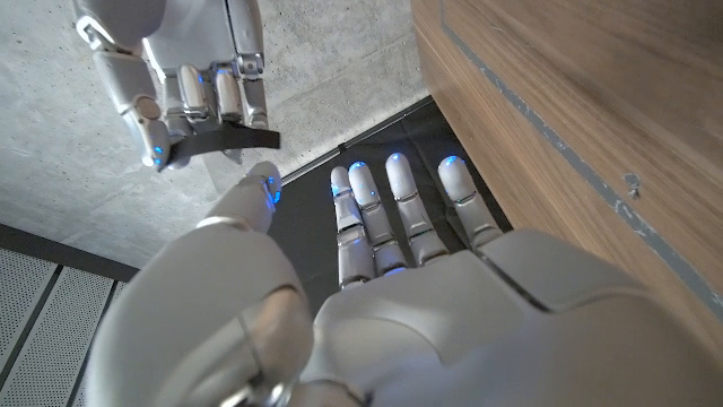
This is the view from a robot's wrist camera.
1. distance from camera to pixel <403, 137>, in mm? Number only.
790
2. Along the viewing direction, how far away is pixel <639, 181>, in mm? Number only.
203
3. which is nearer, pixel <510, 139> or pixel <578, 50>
pixel <578, 50>
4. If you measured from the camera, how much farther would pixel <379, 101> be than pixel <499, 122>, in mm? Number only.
416
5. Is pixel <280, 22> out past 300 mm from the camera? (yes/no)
yes
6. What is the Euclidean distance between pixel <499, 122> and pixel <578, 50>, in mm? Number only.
188
